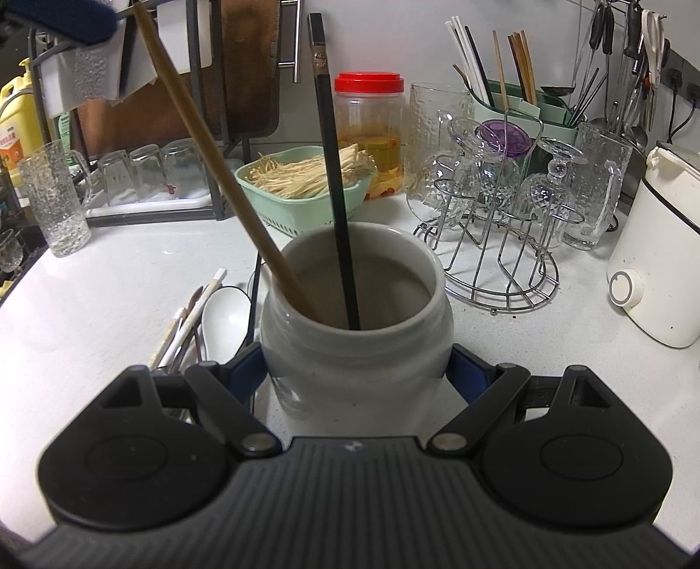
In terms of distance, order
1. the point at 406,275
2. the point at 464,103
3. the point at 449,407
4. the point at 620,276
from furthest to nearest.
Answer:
the point at 464,103
the point at 620,276
the point at 449,407
the point at 406,275

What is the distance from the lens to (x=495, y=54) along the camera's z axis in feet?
1.247

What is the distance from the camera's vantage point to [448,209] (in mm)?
319

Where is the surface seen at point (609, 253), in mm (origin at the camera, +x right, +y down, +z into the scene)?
(367, -23, 360)

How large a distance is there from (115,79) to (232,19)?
180mm

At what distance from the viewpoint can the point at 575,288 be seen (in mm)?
301

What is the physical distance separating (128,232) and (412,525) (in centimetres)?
48.0

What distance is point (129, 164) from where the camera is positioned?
0.402 meters

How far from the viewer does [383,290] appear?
0.144m

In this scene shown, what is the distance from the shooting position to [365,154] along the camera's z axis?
1.084 ft

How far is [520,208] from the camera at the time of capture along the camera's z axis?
12.42 inches

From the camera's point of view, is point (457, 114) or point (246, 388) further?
point (457, 114)

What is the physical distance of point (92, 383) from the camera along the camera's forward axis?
0.195 meters

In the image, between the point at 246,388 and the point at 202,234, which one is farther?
the point at 202,234

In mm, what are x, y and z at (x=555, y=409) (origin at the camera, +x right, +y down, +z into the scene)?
(47, 33, 60)

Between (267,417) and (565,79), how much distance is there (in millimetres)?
613

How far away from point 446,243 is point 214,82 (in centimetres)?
36.2
